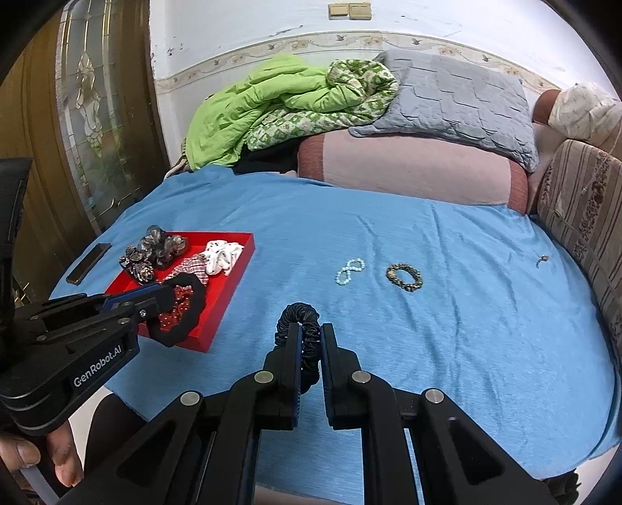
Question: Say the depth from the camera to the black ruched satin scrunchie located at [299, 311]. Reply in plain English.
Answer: The black ruched satin scrunchie located at [299, 311] appears at a camera distance of 13.6 cm.

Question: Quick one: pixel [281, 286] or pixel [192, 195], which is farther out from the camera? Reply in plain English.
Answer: Comparing pixel [192, 195] with pixel [281, 286], the object at greater depth is pixel [192, 195].

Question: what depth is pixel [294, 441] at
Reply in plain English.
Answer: Measured from the camera, pixel [294, 441] is 19.0 cm away.

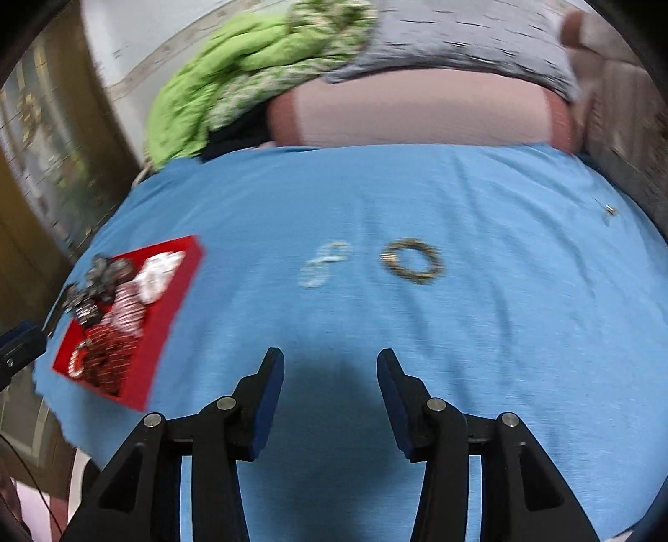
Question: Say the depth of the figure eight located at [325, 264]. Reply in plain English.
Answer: The figure eight located at [325, 264] appears at a camera distance of 27.3 cm.

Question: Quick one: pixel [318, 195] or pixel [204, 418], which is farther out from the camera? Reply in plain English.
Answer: Comparing pixel [204, 418] with pixel [318, 195], the object at greater depth is pixel [318, 195].

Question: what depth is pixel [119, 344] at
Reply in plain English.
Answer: Measured from the camera, pixel [119, 344] is 20.5 cm away.

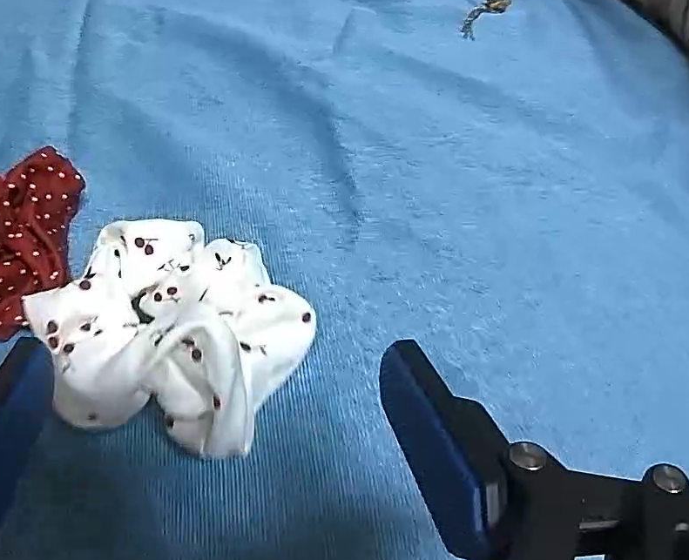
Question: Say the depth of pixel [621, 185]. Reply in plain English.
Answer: Pixel [621, 185] appears at a camera distance of 25.8 cm.

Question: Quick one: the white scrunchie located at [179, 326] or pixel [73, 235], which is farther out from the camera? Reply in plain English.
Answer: Comparing pixel [73, 235] with the white scrunchie located at [179, 326], the object at greater depth is pixel [73, 235].

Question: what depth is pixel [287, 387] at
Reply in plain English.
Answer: Measured from the camera, pixel [287, 387] is 17.6 cm away.

